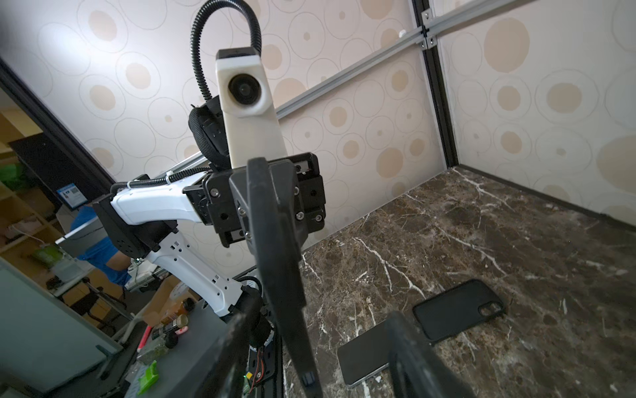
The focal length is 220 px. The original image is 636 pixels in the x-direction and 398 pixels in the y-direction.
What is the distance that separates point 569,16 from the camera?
38.0cm

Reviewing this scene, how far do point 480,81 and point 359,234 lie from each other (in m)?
0.517

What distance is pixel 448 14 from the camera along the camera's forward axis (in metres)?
0.564

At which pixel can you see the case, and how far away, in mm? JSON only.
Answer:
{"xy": [456, 310], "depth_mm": 420}

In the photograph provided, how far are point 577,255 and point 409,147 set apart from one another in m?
0.498

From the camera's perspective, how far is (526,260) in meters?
0.438

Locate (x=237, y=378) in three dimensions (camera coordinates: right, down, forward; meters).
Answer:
(-0.029, 0.060, 0.078)

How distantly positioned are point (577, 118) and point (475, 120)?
24.7 cm

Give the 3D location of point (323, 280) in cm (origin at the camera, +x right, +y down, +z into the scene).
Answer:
(1.6, 22.4, 63.7)

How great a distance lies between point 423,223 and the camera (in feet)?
2.095

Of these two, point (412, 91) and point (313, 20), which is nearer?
point (313, 20)

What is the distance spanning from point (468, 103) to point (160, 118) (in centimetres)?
89.7

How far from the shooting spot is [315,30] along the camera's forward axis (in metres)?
0.627

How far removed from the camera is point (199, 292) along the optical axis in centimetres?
46.3

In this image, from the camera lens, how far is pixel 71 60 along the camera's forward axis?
552 millimetres

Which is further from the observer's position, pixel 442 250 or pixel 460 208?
pixel 460 208

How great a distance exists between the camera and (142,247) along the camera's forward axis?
0.399 m
